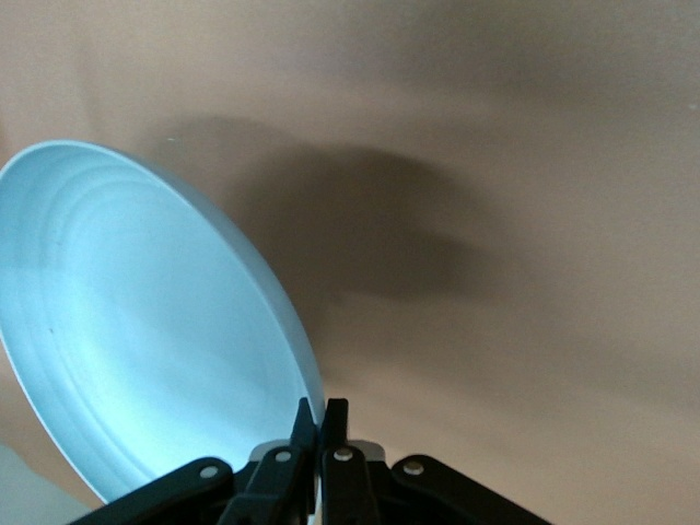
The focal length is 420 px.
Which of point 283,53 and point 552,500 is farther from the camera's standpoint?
point 552,500

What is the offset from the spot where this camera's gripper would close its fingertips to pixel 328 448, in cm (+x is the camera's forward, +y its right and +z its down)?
(-4.5, 0.4, -0.8)

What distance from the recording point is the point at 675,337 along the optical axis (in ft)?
0.59

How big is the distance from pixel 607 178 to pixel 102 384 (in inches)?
10.47

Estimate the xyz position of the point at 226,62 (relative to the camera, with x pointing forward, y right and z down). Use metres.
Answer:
(0.210, -0.063, -0.101)

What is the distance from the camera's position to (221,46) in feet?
0.68

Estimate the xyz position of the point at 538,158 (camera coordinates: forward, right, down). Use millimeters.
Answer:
(169, 75, -43)

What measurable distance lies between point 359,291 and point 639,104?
0.504 feet

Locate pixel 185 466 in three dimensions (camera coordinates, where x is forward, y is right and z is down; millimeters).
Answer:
(112, -44, 54)

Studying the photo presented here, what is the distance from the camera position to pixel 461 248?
0.665ft

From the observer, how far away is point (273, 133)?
0.716ft

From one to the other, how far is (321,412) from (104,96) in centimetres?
23.8

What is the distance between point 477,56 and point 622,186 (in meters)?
0.07

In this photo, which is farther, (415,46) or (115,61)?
(115,61)

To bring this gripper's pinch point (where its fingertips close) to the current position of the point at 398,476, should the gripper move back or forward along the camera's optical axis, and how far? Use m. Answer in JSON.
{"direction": "back", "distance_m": 0.057}

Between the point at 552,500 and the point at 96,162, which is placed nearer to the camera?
the point at 96,162

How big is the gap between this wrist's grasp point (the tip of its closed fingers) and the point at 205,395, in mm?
79

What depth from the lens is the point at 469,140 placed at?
17.8cm

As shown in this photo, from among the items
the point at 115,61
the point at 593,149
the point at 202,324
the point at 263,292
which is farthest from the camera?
the point at 115,61

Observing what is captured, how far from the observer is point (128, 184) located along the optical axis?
0.565ft

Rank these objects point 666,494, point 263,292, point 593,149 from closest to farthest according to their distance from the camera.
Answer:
point 263,292, point 593,149, point 666,494

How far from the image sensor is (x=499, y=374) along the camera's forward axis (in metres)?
0.23

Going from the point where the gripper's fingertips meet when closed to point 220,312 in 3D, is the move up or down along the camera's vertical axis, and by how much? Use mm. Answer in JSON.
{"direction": "up", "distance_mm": 39}

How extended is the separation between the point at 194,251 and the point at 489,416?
0.612 feet

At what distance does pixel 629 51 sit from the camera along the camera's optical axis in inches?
5.57

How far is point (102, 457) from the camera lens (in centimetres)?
23.0

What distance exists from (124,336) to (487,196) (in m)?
0.19
